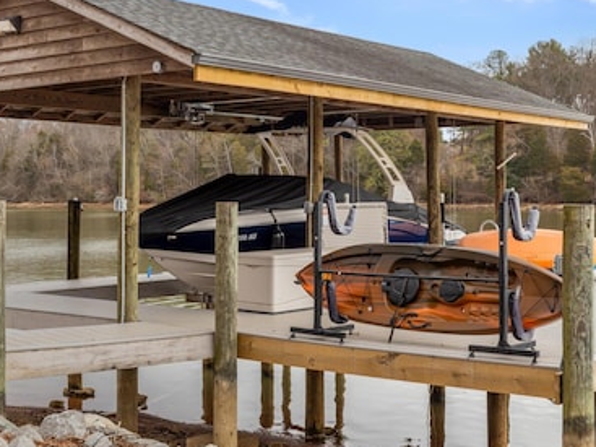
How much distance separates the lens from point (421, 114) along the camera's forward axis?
1289cm

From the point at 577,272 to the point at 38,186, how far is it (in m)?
63.3

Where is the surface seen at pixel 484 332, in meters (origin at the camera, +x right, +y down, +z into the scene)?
(1.51, 0.88, 7.56)

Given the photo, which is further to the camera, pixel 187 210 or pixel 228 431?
pixel 187 210

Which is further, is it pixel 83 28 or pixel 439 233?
pixel 439 233

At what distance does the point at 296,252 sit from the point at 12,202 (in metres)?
59.4

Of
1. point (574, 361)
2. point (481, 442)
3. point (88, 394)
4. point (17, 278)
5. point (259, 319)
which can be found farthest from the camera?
point (17, 278)

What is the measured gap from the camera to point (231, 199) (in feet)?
35.7

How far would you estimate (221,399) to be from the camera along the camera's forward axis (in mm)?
8366

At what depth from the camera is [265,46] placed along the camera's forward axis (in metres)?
9.79

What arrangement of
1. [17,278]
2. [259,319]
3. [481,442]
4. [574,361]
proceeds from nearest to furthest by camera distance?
[574,361] < [259,319] < [481,442] < [17,278]

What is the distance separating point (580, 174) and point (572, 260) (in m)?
48.7

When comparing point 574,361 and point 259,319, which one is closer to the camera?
point 574,361

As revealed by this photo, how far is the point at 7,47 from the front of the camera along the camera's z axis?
402 inches

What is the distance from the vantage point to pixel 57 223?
5149 centimetres

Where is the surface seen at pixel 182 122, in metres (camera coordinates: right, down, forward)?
(-1.65, -1.45, 13.61)

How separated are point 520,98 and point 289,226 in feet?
16.5

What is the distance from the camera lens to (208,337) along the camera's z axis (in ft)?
28.2

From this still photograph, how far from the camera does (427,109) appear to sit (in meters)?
10.8

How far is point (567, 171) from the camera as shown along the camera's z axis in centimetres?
5288

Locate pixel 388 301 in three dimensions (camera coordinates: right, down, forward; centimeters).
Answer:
(78, 66, 802)

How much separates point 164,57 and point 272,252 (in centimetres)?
243

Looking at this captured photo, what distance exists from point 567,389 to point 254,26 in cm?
650
